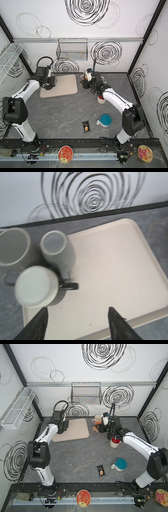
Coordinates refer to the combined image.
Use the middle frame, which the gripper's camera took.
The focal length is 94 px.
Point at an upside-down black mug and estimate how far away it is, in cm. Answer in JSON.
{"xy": [37, 285], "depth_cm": 16.8}
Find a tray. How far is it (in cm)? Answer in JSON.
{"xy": [119, 266], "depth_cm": 27.2}
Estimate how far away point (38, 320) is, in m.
0.073
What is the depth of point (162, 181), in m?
0.297
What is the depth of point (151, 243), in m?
0.291
